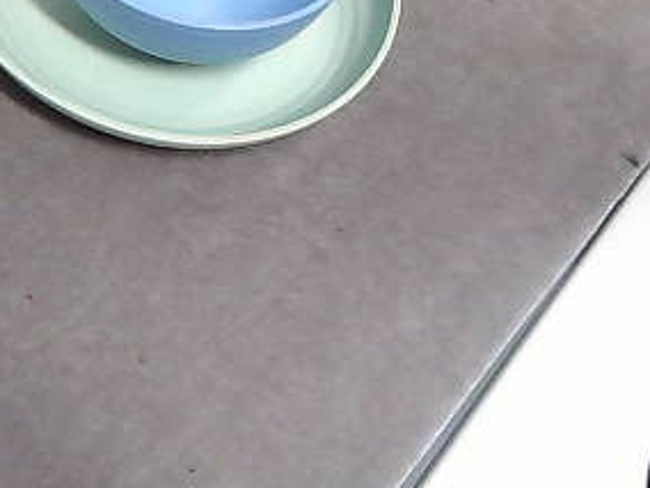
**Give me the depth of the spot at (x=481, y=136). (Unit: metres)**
0.474 metres.

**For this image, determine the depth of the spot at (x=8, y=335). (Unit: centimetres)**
36.9 centimetres.

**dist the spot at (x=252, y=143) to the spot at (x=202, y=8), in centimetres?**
7.5 centimetres.

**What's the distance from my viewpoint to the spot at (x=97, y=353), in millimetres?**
376 millimetres.

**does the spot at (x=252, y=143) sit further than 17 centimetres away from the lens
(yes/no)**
Yes.

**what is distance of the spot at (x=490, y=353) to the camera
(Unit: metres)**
0.421 metres.

